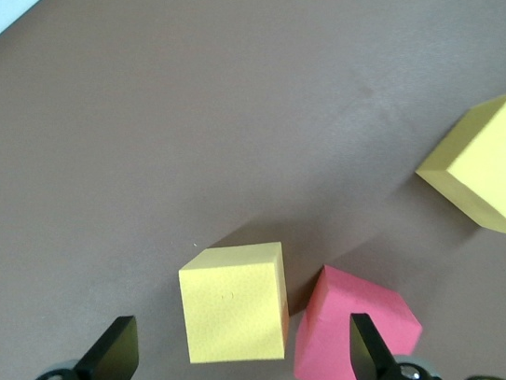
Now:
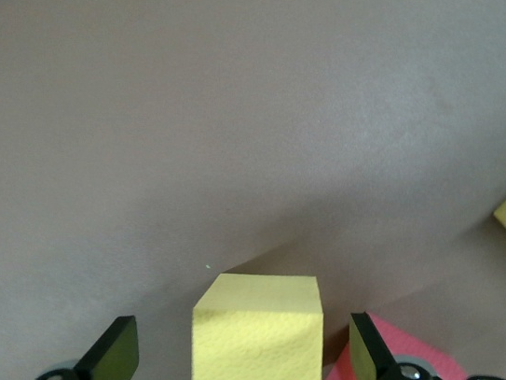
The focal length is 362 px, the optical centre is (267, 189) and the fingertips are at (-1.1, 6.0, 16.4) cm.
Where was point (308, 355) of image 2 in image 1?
[267, 294]
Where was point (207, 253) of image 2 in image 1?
[193, 235]
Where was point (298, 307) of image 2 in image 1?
[257, 260]
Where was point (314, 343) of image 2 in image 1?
[270, 285]
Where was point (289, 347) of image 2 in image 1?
[252, 290]
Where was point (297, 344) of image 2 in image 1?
[258, 287]
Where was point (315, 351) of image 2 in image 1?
[272, 291]
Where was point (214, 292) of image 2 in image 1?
[197, 260]
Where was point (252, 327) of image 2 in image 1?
[223, 279]
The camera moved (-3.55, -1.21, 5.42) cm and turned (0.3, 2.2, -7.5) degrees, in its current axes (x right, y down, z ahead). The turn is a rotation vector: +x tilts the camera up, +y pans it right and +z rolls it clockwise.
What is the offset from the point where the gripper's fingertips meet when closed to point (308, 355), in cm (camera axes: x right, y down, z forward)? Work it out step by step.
Match in image 1: (267, 294)
Lens distortion: small
Without the rotation = (267, 294) rotated by (-0.3, -2.2, 7.5) degrees = (239, 294)
Shift in x = 239 - 308 = -69 px
Pixels from centre = 239 - 267 = -28 px
Depth = (focal length × move right - pixels from centre × move ahead) / shift = (362 × (-3.55) - (-28) × 5.42) / (-69) = (-1285.1 - (-151.76)) / (-69) = -1133.34 / (-69) = 16.4 cm
Right of the camera = (x - centre x) × depth / focal length = (308 - 267) × 16.4 / 362 = 1.9 cm
Down from the camera = (y - centre y) × depth / focal length = (355 - 189) × 16.4 / 362 = 7.5 cm
Offset = (right, down, depth) - fingertips = (1.9, 7.5, 16.4) - (-1.1, 6.0, 16.4) = (3.0, 1.5, 0.0) cm
Is that point where the fingertips would close? maybe
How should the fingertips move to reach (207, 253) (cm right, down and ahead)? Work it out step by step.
Match in image 1: (193, 235)
Lens distortion: small
Without the rotation = (193, 235) rotated by (-0.3, -2.2, 7.5) degrees = (173, 226)
Shift in x = 173 - 207 = -34 px
Pixels from centre = 173 - 267 = -94 px
Depth = (focal length × move right - pixels from centre × move ahead) / shift = (362 × (-3.55) - (-94) × 5.42) / (-34) = (-1285.1 - (-509.48)) / (-34) = -775.62 / (-34) = 22.8 cm
Right of the camera = (x - centre x) × depth / focal length = (207 - 267) × 22.8 / 362 = -3.8 cm
Down from the camera = (y - centre y) × depth / focal length = (253 - 189) × 22.8 / 362 = 4.0 cm
Offset = (right, down, depth) - fingertips = (-3.8, 4.0, 22.8) - (-1.1, 6.0, 16.4) = (-2.7, -2.0, 6.4) cm
Is that point where the fingertips would close? no
